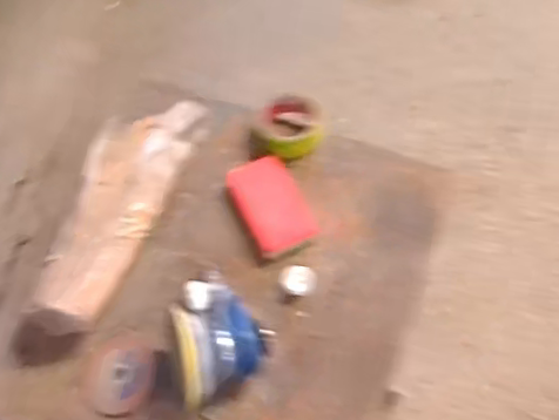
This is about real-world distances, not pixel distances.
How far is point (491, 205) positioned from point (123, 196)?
0.759 meters

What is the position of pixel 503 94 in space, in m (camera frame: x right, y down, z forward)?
(0.490, -0.253, 1.579)

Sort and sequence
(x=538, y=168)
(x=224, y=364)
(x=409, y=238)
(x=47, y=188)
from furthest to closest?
(x=47, y=188)
(x=538, y=168)
(x=409, y=238)
(x=224, y=364)

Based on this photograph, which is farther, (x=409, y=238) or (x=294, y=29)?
(x=294, y=29)

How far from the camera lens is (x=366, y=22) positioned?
170.0 centimetres

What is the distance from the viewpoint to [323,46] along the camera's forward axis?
1.684m

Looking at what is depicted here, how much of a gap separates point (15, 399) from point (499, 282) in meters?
0.855

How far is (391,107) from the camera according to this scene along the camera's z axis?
1605mm

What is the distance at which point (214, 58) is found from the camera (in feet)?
5.461

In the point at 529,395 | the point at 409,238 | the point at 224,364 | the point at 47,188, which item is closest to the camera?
the point at 224,364

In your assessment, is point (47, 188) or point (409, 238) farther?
point (47, 188)

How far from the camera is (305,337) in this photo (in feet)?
3.103

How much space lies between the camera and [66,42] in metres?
1.700

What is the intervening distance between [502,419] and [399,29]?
0.885m

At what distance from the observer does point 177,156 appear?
107.3 centimetres

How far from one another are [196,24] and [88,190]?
809 mm

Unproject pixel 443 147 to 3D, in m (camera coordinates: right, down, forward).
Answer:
(0.344, -0.132, 1.529)

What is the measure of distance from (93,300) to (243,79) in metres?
0.816

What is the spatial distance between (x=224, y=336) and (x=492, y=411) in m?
0.619

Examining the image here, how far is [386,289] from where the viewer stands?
96.9 centimetres

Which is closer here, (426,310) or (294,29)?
(426,310)

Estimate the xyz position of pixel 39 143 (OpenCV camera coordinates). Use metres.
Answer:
(-0.517, -0.145, 1.600)

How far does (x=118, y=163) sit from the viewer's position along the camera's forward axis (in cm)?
103.4
